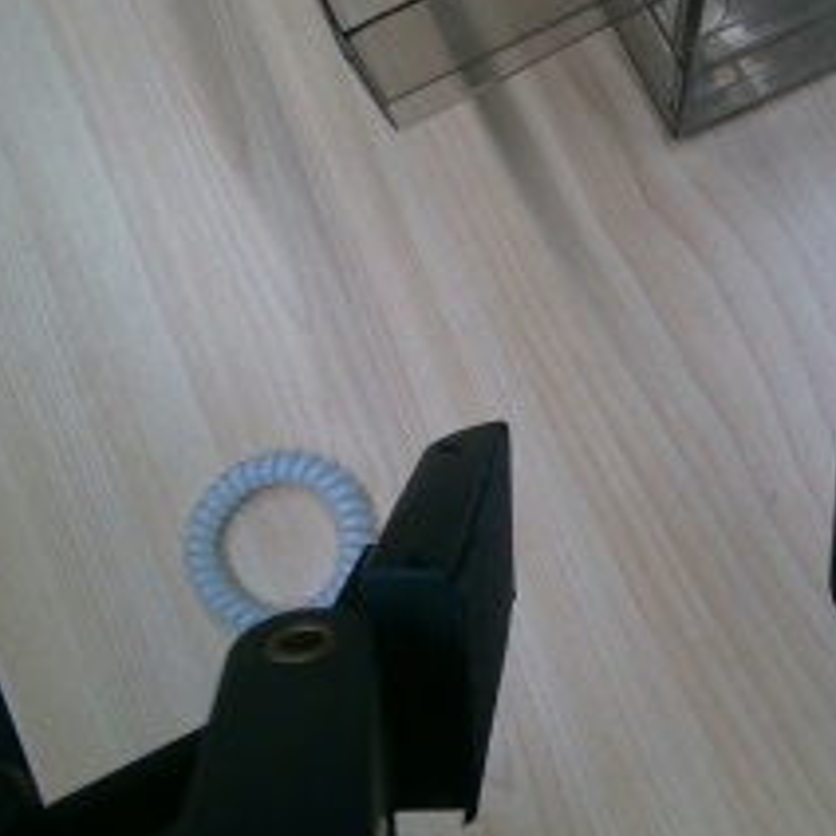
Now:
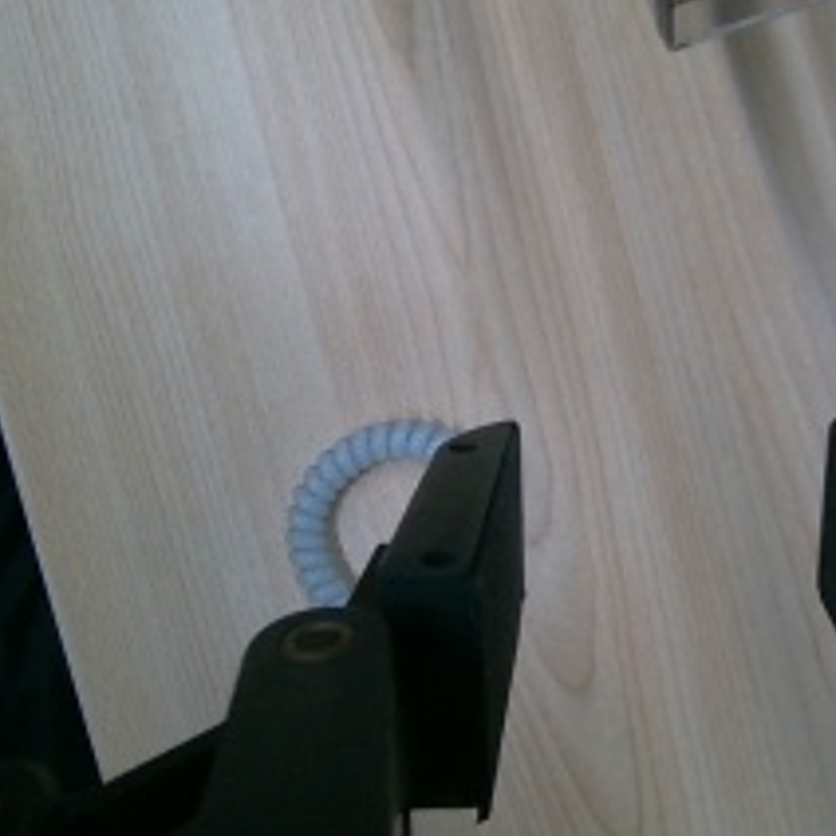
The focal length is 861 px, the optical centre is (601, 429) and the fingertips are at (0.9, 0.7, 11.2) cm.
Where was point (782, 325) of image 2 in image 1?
[567, 339]
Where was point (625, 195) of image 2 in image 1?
[427, 253]
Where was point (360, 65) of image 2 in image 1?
[210, 186]
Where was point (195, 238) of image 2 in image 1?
[89, 337]
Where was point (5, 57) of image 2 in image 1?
out of view
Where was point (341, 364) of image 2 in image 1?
[217, 417]
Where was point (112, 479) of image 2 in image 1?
[36, 532]
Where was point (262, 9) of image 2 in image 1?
[128, 155]
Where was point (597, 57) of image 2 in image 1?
[393, 154]
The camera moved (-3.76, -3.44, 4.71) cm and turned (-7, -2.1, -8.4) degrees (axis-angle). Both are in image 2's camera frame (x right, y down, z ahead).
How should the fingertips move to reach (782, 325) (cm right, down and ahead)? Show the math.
In image 1: (567, 339)
Lens distortion: small
With the camera's turn undone = (567, 339) rotated by (7, 2.1, 8.4) degrees = (620, 229)
Shift in x = 620 − 782 = -162 px
Pixels from centre = 620 − 601 = 19 px
Depth = (focal length × move right − pixels from centre × move ahead) ÷ shift = (861 × (-3.76) − 19 × 4.71) ÷ (-162) = (-3237.36 − 89.49) ÷ (-162) = -3326.85 ÷ (-162) = 20.5 cm
Right of the camera = (x − centre x) × depth ÷ focal length = (782 − 601) × 20.5 ÷ 861 = 4.3 cm
Down from the camera = (y − centre y) × depth ÷ focal length = (325 − 429) × 20.5 ÷ 861 = -2.5 cm
From the fingertips = (right, down, depth) − fingertips = (4.3, -2.5, 20.5) − (0.9, 0.7, 11.2) = (3.4, -3.2, 9.3) cm
Is that point where the fingertips would close? no
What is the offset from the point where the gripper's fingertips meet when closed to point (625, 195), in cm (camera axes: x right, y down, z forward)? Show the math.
In image 1: (427, 253)
Lens distortion: small
With the camera's turn undone = (427, 253) rotated by (7, 2.1, 8.4) degrees = (490, 120)
Shift in x = 490 − 625 = -135 px
Pixels from centre = 490 − 601 = -111 px
Depth = (focal length × move right − pixels from centre × move ahead) ÷ shift = (861 × (-3.76) − (-111) × 4.71) ÷ (-135) = (-3237.36 − (-522.81)) ÷ (-135) = -2714.55 ÷ (-135) = 20.1 cm
Right of the camera = (x − centre x) × depth ÷ focal length = (625 − 601) × 20.1 ÷ 861 = 0.6 cm
Down from the camera = (y − centre y) × depth ÷ focal length = (195 − 429) × 20.1 ÷ 861 = -5.5 cm
From the fingertips = (right, down, depth) − fingertips = (0.6, -5.5, 20.1) − (0.9, 0.7, 11.2) = (-0.3, -6.2, 8.9) cm
Is that point where the fingertips would close? no
